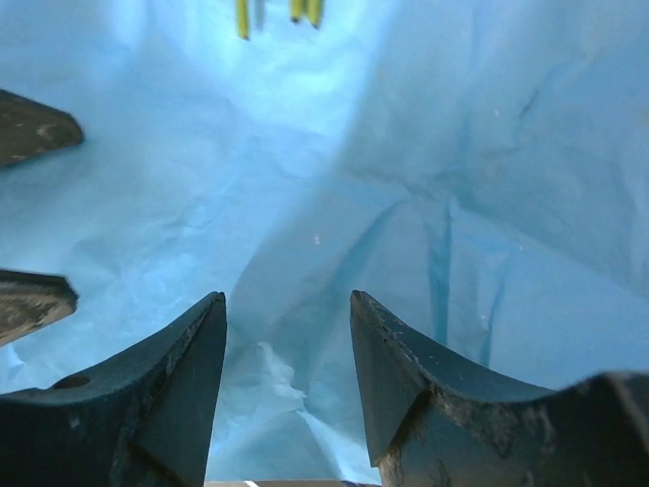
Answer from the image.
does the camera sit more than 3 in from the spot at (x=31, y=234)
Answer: yes
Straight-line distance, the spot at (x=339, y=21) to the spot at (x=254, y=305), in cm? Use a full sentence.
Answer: The Euclidean distance from the spot at (x=339, y=21) to the spot at (x=254, y=305) measures 11.0 cm.
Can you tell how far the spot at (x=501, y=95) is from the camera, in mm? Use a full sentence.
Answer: Along the camera's viewing axis, the spot at (x=501, y=95) is 142 mm out.
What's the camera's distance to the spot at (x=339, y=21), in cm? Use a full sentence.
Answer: Seen from the camera, the spot at (x=339, y=21) lies at a depth of 15.7 cm.
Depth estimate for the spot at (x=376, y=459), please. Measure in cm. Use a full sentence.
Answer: The spot at (x=376, y=459) lies at roughly 10.7 cm from the camera.
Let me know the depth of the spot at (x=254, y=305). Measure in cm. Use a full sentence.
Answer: The spot at (x=254, y=305) has a depth from the camera of 17.4 cm.
